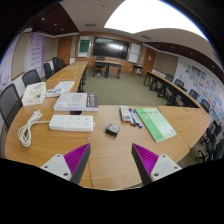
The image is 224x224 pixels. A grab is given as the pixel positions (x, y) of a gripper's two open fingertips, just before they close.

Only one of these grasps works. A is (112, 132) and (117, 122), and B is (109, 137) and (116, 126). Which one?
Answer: B

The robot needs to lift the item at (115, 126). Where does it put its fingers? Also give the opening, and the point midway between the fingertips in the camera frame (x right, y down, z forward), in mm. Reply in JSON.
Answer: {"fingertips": [[103, 130], [121, 132]], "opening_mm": 86, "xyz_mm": [0, 93, 402]}

